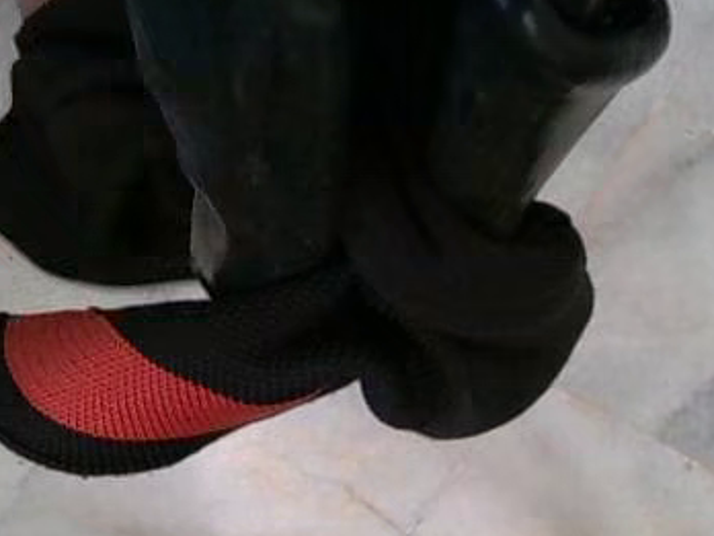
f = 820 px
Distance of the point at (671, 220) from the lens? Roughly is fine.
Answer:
69 cm
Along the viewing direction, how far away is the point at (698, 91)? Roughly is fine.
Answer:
68 cm
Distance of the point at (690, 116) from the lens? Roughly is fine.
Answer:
68 cm
